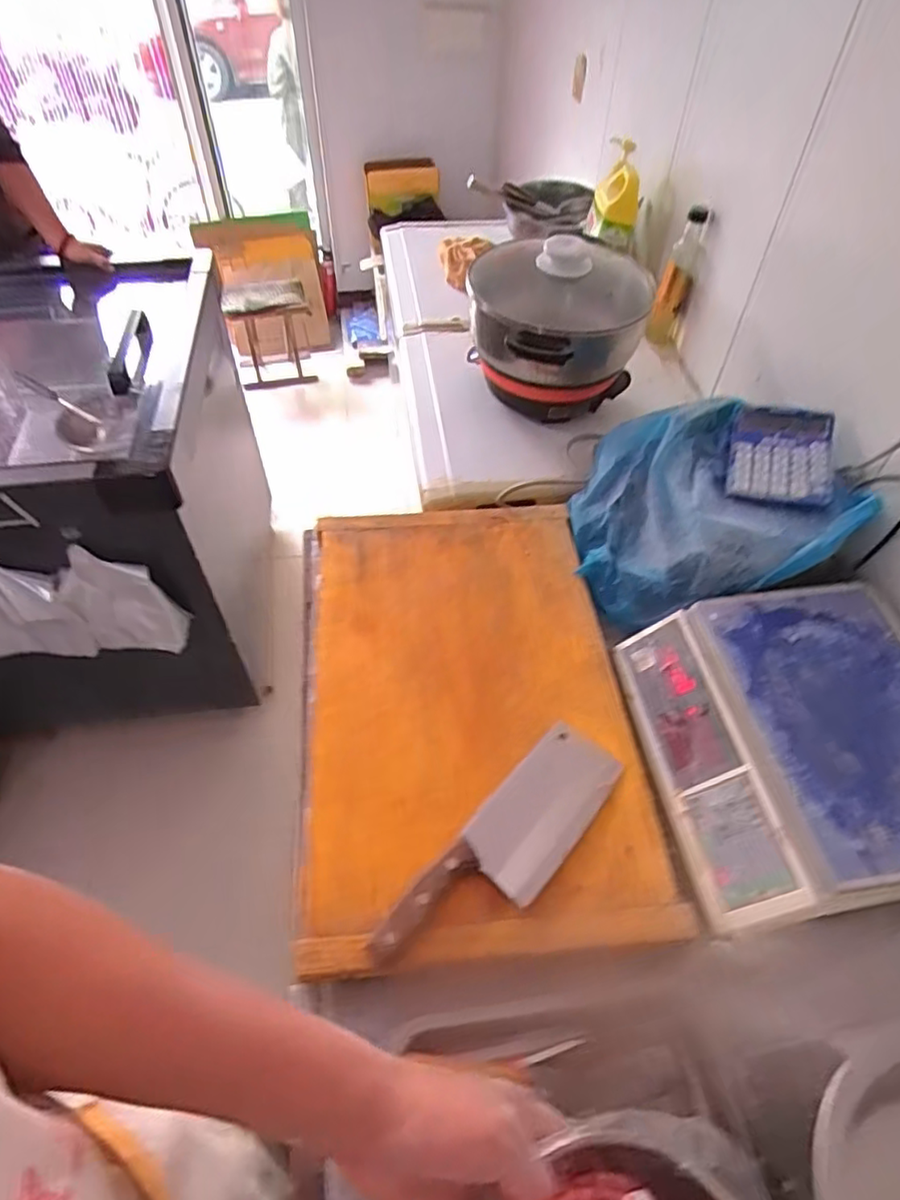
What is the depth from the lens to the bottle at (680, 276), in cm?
118.1
